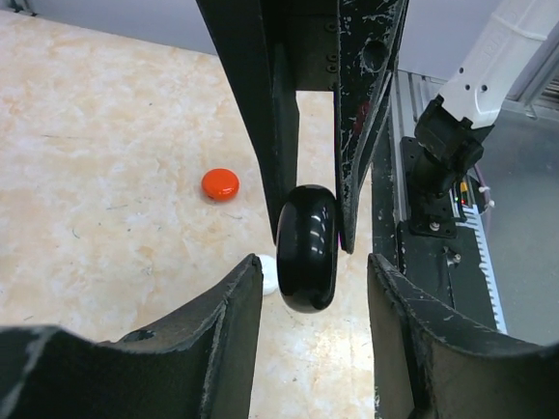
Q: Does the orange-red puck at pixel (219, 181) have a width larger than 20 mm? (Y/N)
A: Y
